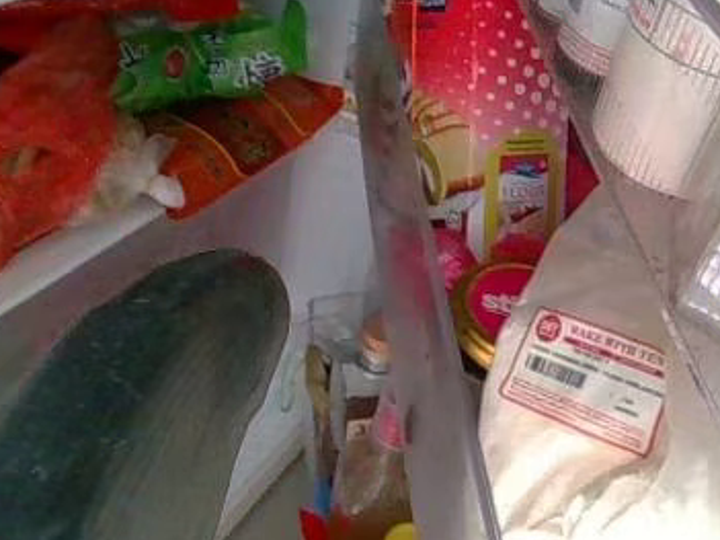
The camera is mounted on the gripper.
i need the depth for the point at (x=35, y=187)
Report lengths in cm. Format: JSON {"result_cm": 54.6}
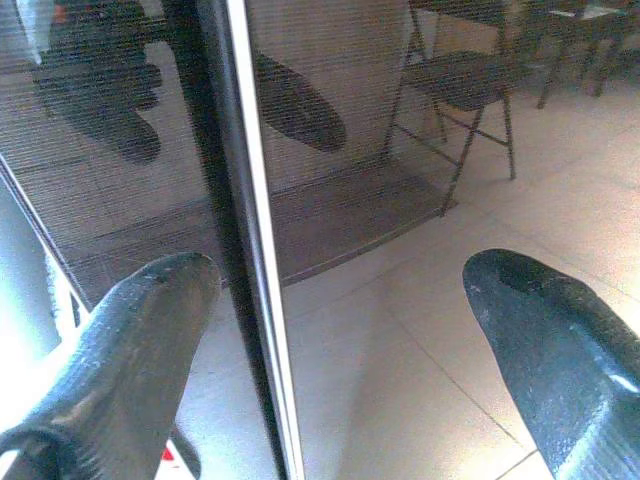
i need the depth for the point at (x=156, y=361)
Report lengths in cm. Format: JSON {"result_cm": 6.6}
